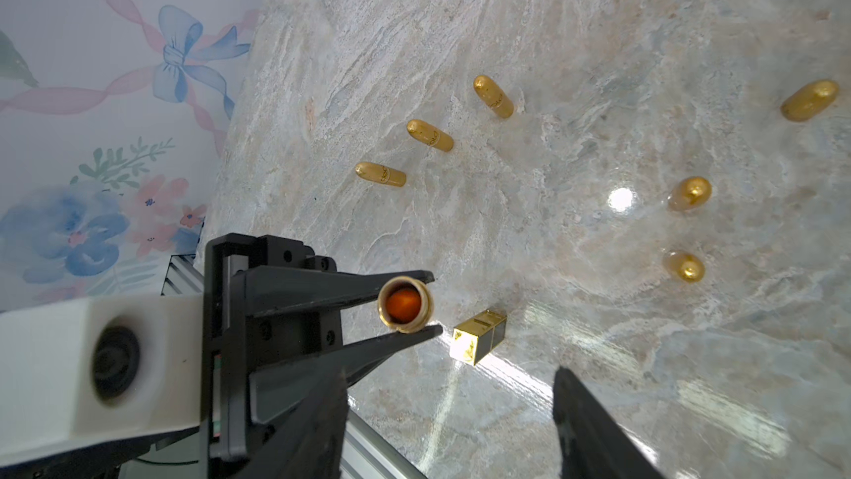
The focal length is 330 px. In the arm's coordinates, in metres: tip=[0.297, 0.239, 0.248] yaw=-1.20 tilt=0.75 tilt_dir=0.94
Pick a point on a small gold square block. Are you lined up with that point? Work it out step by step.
Small gold square block: pixel (480, 334)
Where the gripper would land, going straight down: (573, 291)
Gap right in the picture ≈ -0.067 m
Gap up in the picture ≈ -0.029 m
Picture right, in the arm's axes = (cos(yaw), sin(yaw)) = (cos(-1.20), sin(-1.20)) = (0.362, -0.932)
Picture up, in the arm's axes = (-sin(yaw), cos(yaw)) = (0.932, 0.362)
Move = gap right × picture right + gap up × picture up = -0.067 × (0.362, -0.932) + (-0.029) × (0.932, 0.362) = (-0.051, 0.052) m
Target = tip + move = (0.297, 0.239) + (-0.051, 0.052) = (0.246, 0.291) m
Distance to move = √((-0.051)² + 0.052²) = 0.073 m
Lined up (within 0.02 m)? 0.073 ≥ 0.02, so no
